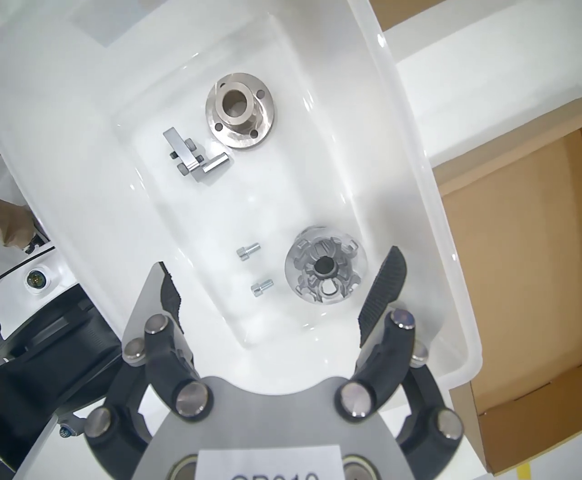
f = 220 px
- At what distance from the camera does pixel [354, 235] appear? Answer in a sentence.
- From the look of it, pixel [354, 235] is 20.7 cm from the camera.
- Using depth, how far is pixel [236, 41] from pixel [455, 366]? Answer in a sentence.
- Measured point to point, pixel [236, 41] and pixel [455, 366] are 28.7 cm apart.
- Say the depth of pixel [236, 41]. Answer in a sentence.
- The z-distance from the camera to pixel [236, 41] is 16.9 cm.
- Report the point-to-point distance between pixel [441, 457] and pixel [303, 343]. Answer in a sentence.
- The distance from pixel [441, 457] to pixel [303, 343] is 19.4 cm.
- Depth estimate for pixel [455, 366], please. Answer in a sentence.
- Pixel [455, 366] sits 13.4 cm from the camera.
